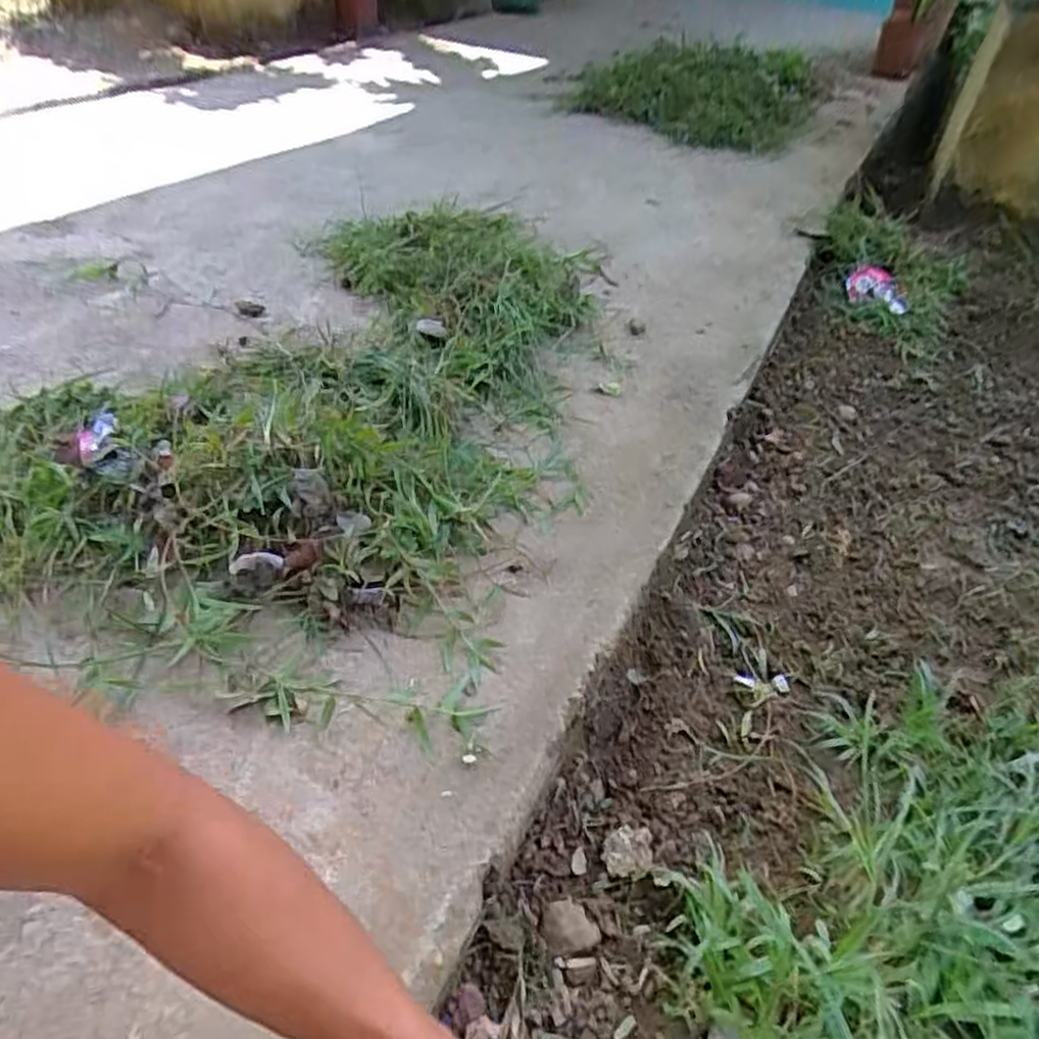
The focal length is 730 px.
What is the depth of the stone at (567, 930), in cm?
56.1
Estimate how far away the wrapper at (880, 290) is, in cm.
150.9
